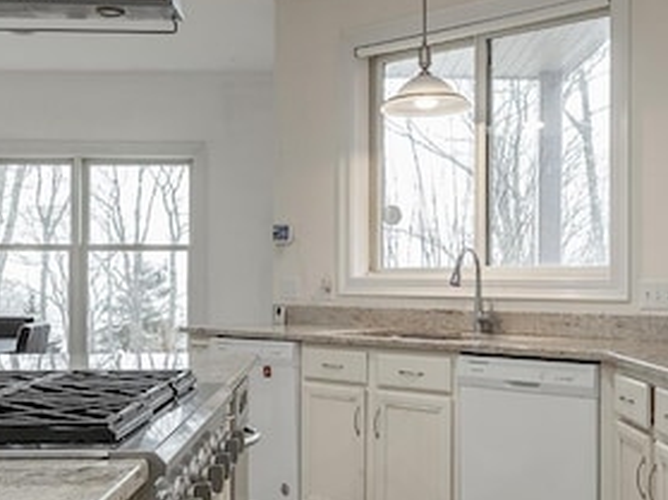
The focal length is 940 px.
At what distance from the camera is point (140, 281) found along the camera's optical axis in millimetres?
6791

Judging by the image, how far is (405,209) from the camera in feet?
14.9

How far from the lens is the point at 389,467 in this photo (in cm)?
365

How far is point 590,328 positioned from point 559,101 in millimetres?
1002

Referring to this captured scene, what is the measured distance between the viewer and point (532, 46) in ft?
13.3

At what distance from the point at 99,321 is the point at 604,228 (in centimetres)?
417

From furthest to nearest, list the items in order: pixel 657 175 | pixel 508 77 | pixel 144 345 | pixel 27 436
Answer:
pixel 144 345, pixel 508 77, pixel 657 175, pixel 27 436

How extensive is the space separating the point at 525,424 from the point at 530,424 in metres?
0.02

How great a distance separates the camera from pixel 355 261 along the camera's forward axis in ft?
15.1

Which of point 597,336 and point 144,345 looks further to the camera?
point 144,345

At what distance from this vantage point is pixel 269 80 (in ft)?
22.2

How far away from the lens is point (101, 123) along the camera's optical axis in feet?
22.2

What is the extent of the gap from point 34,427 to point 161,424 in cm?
25

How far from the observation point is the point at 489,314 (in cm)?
399

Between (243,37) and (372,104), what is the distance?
1.49 m

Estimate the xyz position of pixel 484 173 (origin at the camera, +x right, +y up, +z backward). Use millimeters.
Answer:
(682, 343, -4203)

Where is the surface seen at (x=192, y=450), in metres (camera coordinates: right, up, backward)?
(-0.23, -0.33, -1.56)

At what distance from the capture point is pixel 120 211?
6.83 metres

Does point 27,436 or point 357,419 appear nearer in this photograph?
point 27,436

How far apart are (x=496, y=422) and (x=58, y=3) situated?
201 cm

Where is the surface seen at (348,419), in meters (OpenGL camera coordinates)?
(0.06, -0.70, -3.80)

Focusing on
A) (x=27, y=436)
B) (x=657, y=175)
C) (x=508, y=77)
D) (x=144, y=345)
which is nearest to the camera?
(x=27, y=436)
